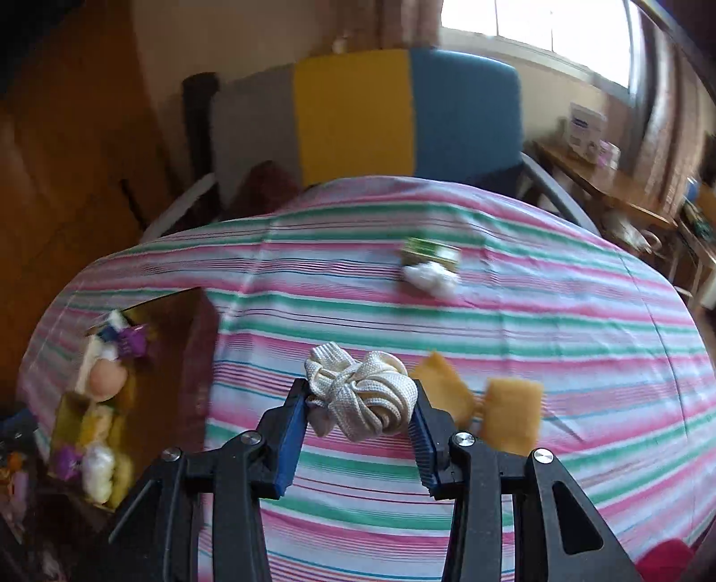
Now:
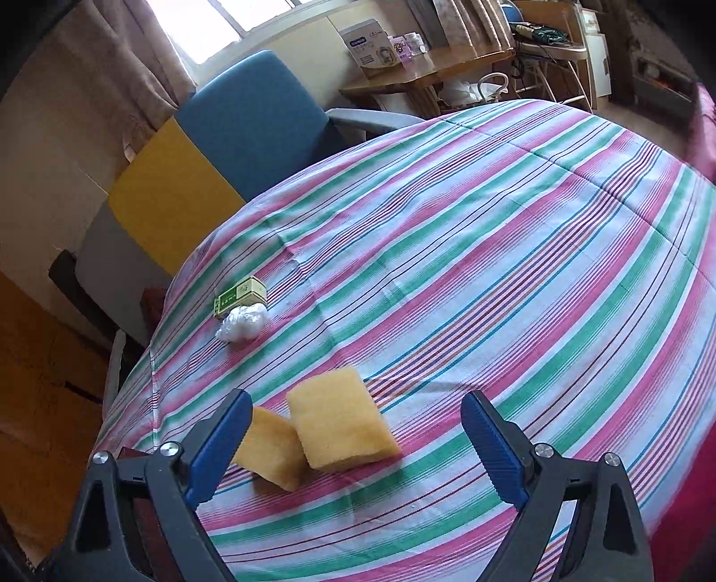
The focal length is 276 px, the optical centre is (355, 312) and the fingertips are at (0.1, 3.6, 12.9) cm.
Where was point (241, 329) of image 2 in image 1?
[435, 284]
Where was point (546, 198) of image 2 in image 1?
[648, 360]
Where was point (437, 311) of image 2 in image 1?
[575, 379]
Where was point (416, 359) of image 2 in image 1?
[555, 400]
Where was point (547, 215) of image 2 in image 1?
[644, 370]
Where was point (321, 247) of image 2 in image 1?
[513, 273]
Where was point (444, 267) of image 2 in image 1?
[588, 356]
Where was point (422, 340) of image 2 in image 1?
[562, 390]
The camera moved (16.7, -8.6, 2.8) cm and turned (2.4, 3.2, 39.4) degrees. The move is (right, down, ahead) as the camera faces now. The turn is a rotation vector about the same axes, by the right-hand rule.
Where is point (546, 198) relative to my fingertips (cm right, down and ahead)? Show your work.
Same point in image 1: (648, 360)
Lens distortion: too large to triangulate
Estimated depth ≈ 21.4 cm
Right of the camera ≈ 19.5 cm
Down from the camera ≈ -11.7 cm
From the fingertips = (right, down, depth) - fingertips = (19.5, -11.7, 21.4) - (0.1, 3.6, 12.9) = (19.4, -15.3, 8.5) cm
Would closing now pinch that exact spot? no
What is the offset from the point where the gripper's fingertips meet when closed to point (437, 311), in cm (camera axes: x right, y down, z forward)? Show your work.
Same point in image 1: (575, 379)
Lens distortion: too large to triangulate
Estimated depth ≈ 21.9 cm
Right of the camera ≈ 6.7 cm
Down from the camera ≈ -0.1 cm
From the fingertips = (right, down, depth) - fingertips = (6.7, -0.1, 21.9) - (0.1, 3.6, 12.9) = (6.6, -3.7, 9.0) cm
Would closing now pinch that exact spot? no
